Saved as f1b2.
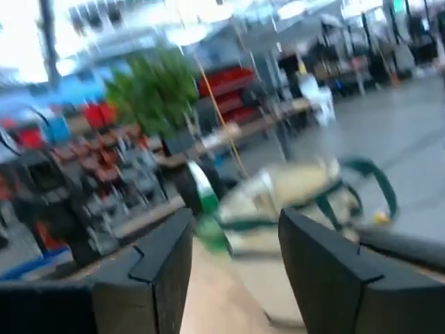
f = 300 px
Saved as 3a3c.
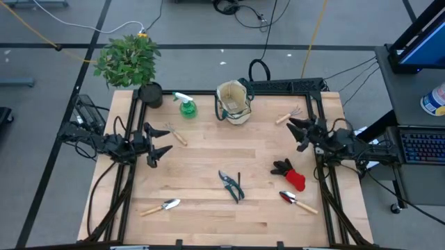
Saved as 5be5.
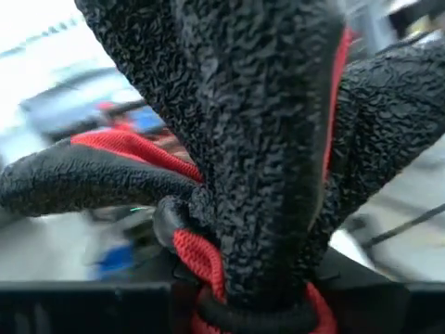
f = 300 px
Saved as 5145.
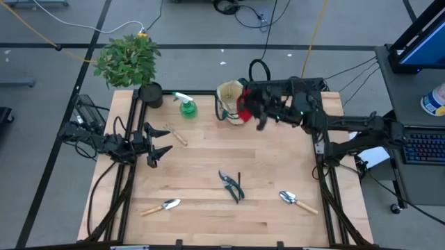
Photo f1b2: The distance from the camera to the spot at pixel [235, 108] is 3.85 m.
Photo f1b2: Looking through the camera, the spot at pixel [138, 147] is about 2.36 m away.
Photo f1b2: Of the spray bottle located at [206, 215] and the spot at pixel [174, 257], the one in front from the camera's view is the spot at pixel [174, 257].
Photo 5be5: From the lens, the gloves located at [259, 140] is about 0.06 m away.
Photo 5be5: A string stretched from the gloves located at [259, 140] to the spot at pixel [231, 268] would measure 0.03 m.
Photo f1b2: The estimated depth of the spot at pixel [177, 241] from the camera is 0.08 m.
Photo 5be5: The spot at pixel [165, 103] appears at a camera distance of 0.07 m.
